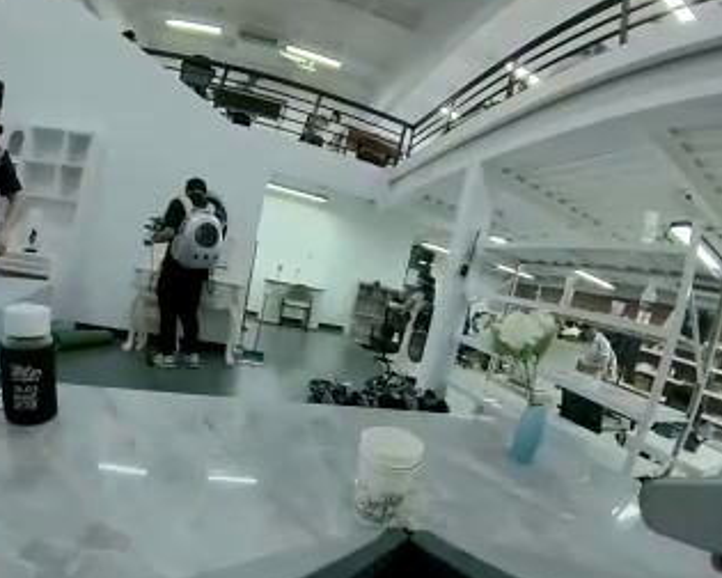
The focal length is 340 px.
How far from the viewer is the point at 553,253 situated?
2.385 metres

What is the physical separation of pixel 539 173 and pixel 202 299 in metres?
3.596

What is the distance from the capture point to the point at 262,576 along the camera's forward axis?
0.238 meters

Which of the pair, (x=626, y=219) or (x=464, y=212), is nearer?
(x=464, y=212)

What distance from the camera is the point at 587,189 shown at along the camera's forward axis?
10.882 ft

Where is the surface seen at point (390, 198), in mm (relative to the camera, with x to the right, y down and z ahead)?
(437, -1394, 5335)

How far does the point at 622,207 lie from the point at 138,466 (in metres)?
4.557

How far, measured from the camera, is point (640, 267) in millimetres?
1848

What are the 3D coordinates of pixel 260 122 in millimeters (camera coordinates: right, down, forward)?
(-1482, -2441, 4982)

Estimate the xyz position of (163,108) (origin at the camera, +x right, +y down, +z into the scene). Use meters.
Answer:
(-1.889, -1.766, 3.091)

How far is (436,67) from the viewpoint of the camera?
16.449ft

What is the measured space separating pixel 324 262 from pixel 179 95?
3.045 meters

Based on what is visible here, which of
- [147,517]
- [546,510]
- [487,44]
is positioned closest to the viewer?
[147,517]

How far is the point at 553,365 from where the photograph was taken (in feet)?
6.486

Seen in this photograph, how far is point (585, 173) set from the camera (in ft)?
9.837

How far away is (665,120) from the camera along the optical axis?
1513 mm

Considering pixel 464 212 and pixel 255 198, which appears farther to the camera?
pixel 255 198

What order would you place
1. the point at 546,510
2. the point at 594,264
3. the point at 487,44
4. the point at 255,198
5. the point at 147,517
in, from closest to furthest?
the point at 147,517, the point at 546,510, the point at 594,264, the point at 255,198, the point at 487,44

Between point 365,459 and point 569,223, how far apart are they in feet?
15.559

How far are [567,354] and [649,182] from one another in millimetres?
2051

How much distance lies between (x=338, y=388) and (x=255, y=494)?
2215 mm

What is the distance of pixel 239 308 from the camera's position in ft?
10.582

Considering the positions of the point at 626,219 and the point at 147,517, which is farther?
the point at 626,219
